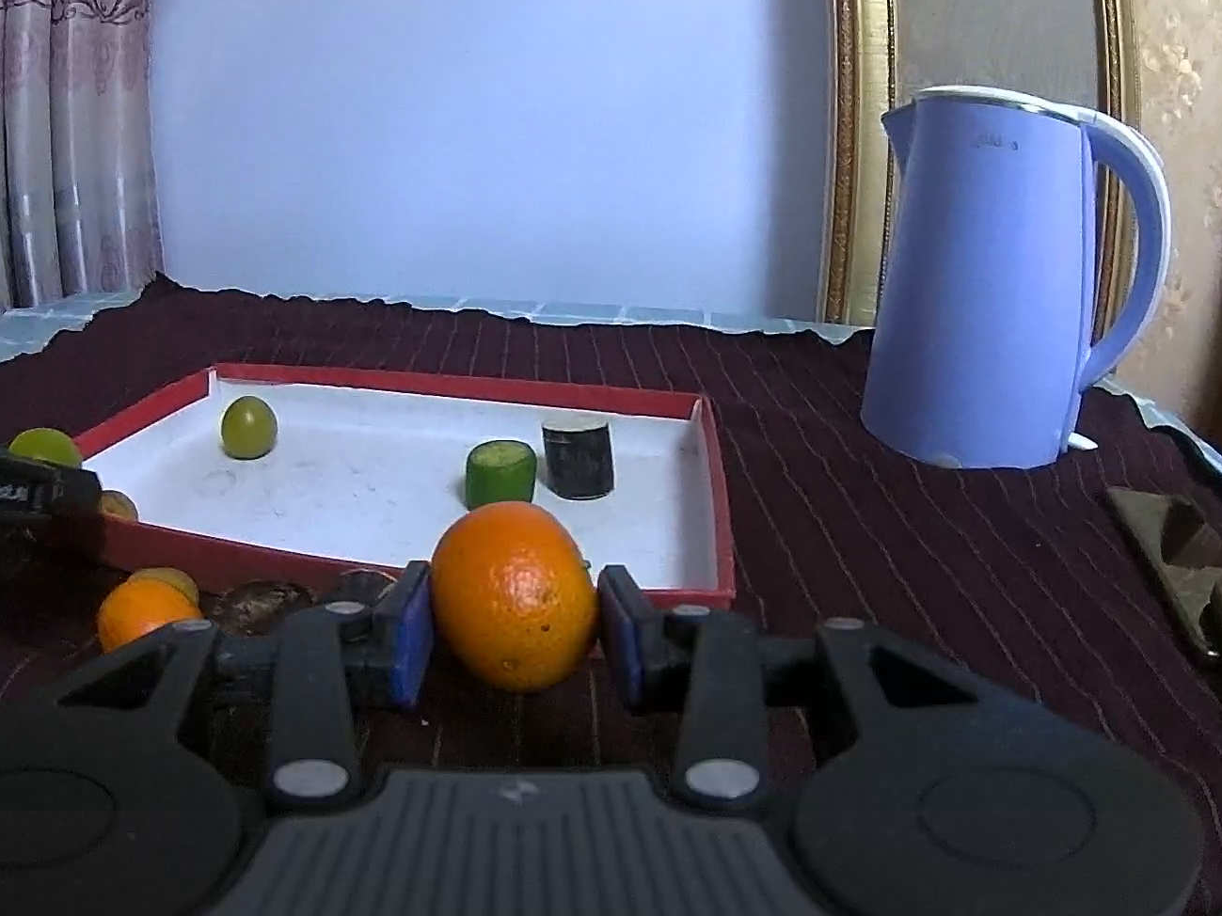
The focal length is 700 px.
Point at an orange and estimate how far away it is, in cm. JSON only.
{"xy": [512, 589], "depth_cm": 12.0}
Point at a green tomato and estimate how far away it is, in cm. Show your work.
Location: (250, 427)
Edge pixels: (248, 396), (248, 459)
Apparent size = 459 − 396 = 63 px
True size ≈ 3.5 cm
Depth = focal length × true size ÷ apparent size = 700 × 3.5 ÷ 63 = 38.9 cm
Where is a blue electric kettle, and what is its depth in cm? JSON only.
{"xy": [982, 355], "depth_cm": 33.7}
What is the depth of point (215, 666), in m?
0.079
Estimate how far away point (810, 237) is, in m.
0.848
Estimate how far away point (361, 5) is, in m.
0.956
